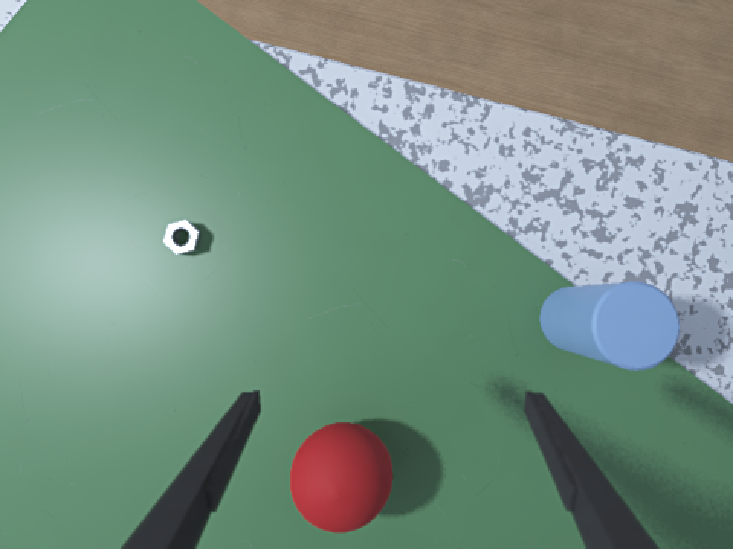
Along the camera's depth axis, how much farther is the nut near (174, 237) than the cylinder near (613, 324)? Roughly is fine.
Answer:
7 cm
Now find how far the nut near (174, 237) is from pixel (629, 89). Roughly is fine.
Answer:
89 cm
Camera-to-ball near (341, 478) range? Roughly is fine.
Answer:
17 cm
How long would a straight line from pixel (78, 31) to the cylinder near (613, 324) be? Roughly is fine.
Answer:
26 cm
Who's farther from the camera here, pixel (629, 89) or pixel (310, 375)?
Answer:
pixel (629, 89)
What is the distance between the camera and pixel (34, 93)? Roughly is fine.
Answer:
23 cm
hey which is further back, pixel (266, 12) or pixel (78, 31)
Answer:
pixel (266, 12)
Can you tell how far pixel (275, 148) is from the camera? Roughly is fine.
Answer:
22 cm
